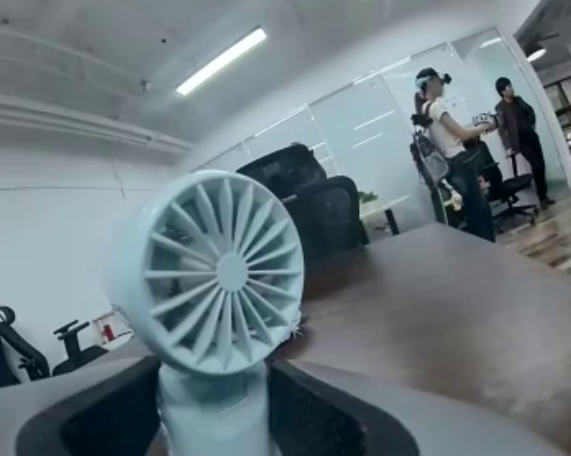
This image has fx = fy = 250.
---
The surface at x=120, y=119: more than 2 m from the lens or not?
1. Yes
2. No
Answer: 1. Yes
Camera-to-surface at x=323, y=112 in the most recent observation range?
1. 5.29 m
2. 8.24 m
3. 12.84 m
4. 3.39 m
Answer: 4. 3.39 m
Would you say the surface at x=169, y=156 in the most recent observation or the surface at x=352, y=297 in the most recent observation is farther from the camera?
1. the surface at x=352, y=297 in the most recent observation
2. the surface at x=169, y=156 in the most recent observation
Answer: 2. the surface at x=169, y=156 in the most recent observation
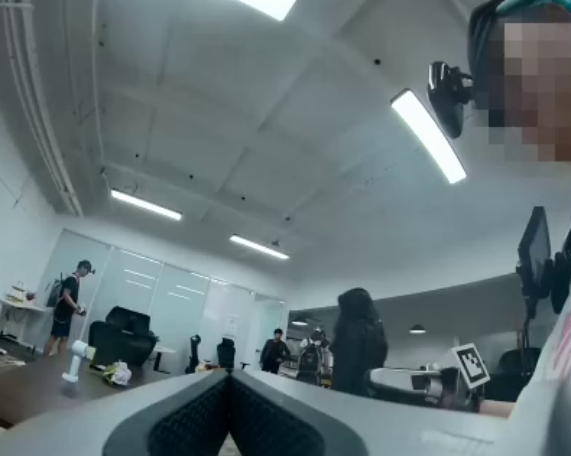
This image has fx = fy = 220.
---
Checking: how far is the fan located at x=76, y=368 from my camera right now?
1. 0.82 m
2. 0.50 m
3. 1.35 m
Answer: 2. 0.50 m
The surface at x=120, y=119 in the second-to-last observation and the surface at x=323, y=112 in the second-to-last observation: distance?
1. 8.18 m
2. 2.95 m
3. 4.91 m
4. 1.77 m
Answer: 2. 2.95 m
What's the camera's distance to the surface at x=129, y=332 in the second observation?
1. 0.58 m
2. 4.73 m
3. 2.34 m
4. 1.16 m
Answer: 4. 1.16 m
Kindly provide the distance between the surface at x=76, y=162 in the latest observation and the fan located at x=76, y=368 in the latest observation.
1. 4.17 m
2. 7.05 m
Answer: 1. 4.17 m
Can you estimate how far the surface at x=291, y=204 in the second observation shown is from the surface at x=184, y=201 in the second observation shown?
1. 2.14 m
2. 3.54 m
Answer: 1. 2.14 m
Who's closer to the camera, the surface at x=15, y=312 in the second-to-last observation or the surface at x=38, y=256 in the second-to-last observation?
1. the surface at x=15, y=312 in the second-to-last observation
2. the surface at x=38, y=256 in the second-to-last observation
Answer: 1. the surface at x=15, y=312 in the second-to-last observation
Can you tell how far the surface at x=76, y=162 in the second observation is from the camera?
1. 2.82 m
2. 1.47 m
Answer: 1. 2.82 m
